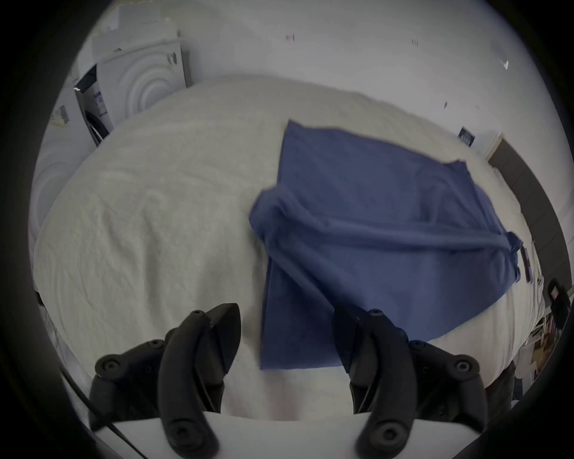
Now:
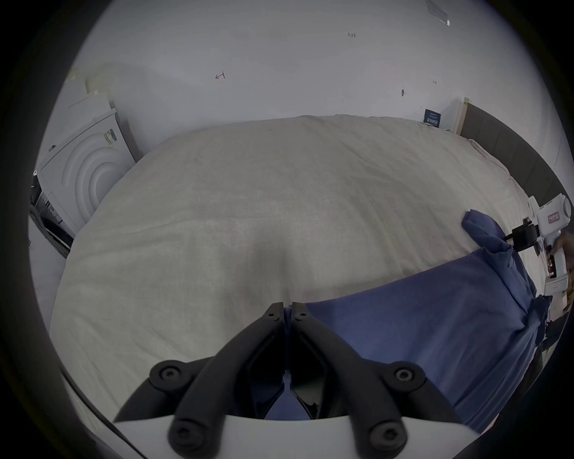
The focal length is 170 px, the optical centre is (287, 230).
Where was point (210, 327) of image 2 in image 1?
[269, 164]
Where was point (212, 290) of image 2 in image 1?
[276, 146]
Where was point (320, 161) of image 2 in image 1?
[364, 116]
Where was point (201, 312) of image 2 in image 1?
[263, 155]
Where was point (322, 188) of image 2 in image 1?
[363, 127]
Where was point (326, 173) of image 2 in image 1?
[367, 123]
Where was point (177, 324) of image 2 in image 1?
[237, 159]
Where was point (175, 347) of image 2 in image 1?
[228, 173]
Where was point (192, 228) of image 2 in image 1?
[261, 118]
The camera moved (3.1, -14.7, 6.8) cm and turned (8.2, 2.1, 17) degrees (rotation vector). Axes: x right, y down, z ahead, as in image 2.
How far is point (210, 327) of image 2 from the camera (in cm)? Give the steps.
Same point in image 1: (269, 164)
Lens distortion: too large to triangulate
Depth ≈ 14.9 cm
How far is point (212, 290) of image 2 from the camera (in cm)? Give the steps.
Same point in image 1: (276, 146)
Lens distortion: too large to triangulate
Depth ≈ 17.6 cm
